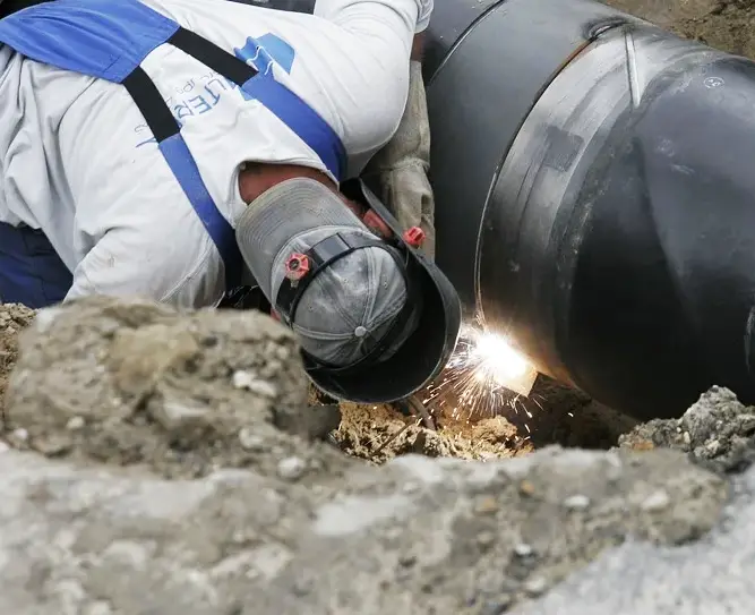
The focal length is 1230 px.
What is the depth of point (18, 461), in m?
1.07
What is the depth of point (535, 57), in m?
1.69
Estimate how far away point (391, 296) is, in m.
1.48
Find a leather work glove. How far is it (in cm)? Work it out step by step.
Location: (408, 165)
Opposite edges: (410, 63), (430, 258)
Apparent span = sqrt((430 - 410)^2 + (258 - 63)^2) = 196 px
Actual span: about 27.0 cm
Distance from the camera = focal length * actual span / apparent span = 1230 * 27.0 / 196 = 169.4 cm
